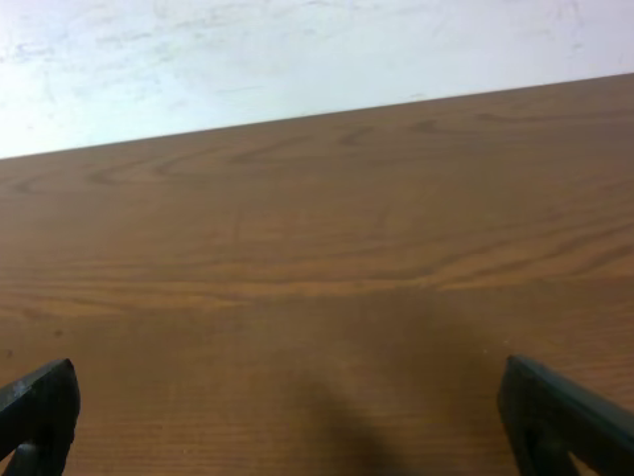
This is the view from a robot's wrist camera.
Compare the depth of pixel <592, 258> and pixel <562, 406>. Which is farther?
Options: pixel <562, 406> | pixel <592, 258>
pixel <592, 258>
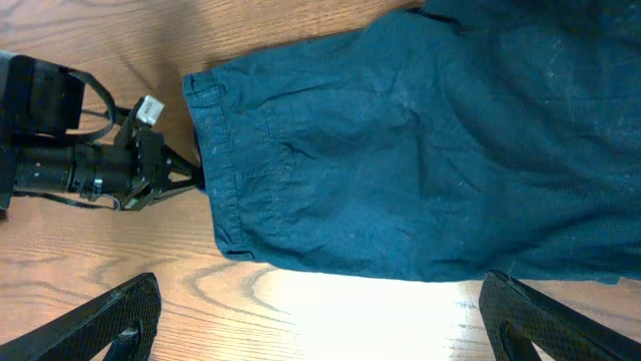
Compare the depth of pixel <20, 325> and pixel <230, 112>. Which is farther?
Options: pixel <230, 112> | pixel <20, 325>
pixel <20, 325>
